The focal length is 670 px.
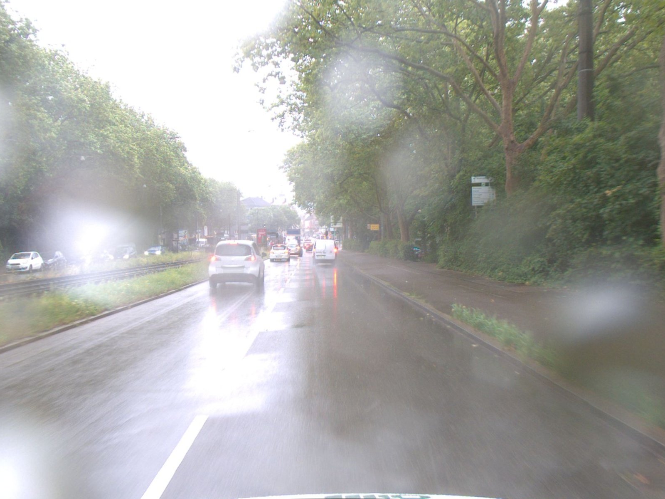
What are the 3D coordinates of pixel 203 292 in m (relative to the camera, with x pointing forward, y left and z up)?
(21.54, 4.14, -1.32)

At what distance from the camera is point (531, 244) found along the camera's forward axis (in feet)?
72.5

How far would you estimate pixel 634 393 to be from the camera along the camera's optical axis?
19.0 feet

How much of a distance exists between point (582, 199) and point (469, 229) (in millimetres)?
14872

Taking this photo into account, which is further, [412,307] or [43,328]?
[412,307]

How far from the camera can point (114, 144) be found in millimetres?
60173

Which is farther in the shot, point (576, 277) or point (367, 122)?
point (367, 122)

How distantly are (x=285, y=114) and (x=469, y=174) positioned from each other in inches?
997

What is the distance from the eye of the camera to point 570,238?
61.7ft

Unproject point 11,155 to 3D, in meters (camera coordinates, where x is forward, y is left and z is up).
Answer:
(49.03, 23.31, 6.49)

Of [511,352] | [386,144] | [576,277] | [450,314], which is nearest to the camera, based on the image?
[511,352]

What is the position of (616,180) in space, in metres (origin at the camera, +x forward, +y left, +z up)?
(15.04, -6.40, 1.48)

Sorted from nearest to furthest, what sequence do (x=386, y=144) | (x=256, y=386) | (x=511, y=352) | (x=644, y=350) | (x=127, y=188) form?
(x=256, y=386) < (x=644, y=350) < (x=511, y=352) < (x=386, y=144) < (x=127, y=188)

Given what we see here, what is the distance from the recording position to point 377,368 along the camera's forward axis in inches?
328

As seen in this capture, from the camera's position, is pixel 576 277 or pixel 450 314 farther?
pixel 576 277

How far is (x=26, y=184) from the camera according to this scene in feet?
186

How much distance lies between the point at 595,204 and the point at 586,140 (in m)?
1.91

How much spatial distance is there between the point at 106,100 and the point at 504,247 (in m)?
49.7

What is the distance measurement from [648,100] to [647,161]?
1.34 meters

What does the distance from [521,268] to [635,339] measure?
43.6 feet

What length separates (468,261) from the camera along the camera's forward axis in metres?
30.3

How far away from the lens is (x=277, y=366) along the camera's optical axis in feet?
27.6

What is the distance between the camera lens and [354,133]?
153 feet
